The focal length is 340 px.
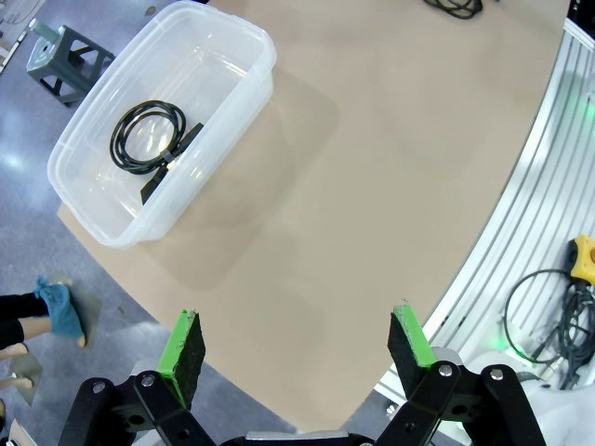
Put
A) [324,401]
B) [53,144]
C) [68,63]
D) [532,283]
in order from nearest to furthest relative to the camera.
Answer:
[324,401]
[532,283]
[68,63]
[53,144]

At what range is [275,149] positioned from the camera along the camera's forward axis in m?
0.47

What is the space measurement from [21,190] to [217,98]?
1.96 meters

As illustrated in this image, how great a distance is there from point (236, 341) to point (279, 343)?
6.0 centimetres

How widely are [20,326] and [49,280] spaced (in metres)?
0.50

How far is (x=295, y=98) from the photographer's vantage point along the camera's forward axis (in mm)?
474

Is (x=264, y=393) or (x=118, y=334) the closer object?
(x=264, y=393)

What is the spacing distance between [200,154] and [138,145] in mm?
176

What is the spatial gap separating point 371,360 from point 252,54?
0.45 meters

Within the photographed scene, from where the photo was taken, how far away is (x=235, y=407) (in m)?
1.30

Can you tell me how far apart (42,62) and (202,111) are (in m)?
1.48

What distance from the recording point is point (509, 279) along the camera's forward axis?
1.770 feet

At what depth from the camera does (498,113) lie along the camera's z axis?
0.43m

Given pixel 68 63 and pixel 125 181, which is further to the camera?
pixel 68 63

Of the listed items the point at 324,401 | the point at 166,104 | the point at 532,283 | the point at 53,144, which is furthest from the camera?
the point at 53,144

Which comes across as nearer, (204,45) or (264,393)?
(264,393)

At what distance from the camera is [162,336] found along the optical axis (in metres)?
1.39

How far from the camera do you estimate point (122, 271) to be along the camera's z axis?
0.48 m

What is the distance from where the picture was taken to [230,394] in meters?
1.31

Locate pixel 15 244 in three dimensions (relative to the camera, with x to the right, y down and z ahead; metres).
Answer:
(-1.746, 0.094, 1.572)

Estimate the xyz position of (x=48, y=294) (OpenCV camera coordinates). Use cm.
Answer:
(-121.4, 31.7, 131.9)

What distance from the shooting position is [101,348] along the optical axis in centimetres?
142.9

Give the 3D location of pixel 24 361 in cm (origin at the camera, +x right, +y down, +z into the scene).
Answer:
(-170.0, 82.9, 149.2)
